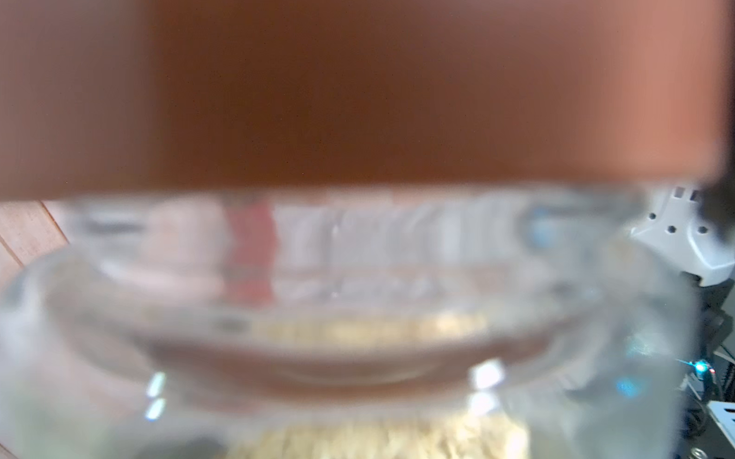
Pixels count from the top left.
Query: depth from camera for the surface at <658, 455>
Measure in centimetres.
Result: 28.8 cm
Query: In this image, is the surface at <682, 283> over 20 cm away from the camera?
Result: Yes
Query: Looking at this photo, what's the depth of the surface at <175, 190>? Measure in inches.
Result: 3.1 in
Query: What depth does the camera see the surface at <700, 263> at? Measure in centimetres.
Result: 26.8 cm
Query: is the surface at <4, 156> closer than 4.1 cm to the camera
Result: No
